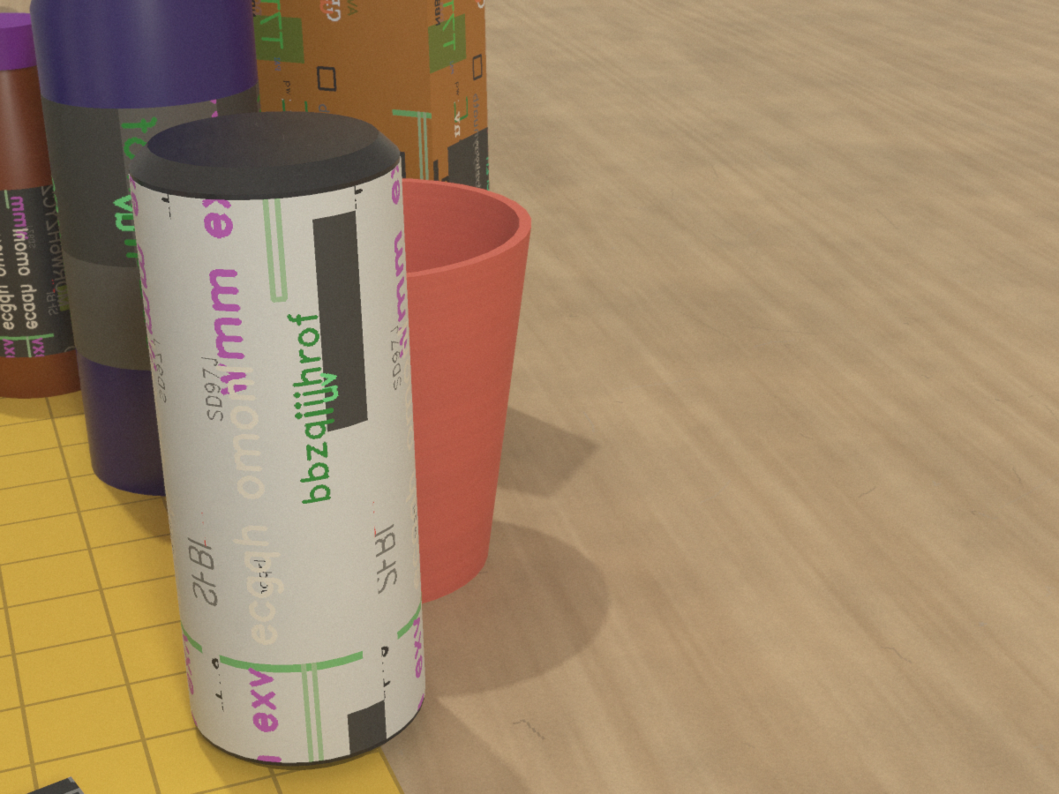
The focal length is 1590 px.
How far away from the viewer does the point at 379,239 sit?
12.11 inches

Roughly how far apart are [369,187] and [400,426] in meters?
0.053

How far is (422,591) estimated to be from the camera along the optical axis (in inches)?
16.04

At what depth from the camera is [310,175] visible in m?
0.294

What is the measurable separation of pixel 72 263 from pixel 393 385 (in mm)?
168

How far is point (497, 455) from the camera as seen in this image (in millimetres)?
412

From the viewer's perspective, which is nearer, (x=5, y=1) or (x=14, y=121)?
(x=14, y=121)

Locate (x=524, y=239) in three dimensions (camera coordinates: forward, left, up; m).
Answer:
(0.387, 0.001, 0.038)

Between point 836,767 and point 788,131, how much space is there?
22.45 inches

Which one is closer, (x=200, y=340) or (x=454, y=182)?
(x=200, y=340)

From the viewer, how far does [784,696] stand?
1.212ft

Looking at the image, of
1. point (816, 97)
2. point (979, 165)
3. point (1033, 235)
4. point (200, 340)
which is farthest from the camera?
point (816, 97)

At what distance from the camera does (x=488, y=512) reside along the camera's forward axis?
41.8 centimetres

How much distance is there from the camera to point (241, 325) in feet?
0.986

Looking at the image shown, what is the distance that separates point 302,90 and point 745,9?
0.804 meters

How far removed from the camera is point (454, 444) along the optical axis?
391mm

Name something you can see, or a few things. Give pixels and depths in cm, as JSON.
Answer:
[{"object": "can", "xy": [285, 429], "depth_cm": 30.9}]

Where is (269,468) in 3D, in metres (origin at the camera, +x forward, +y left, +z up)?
(0.312, 0.051, -0.014)
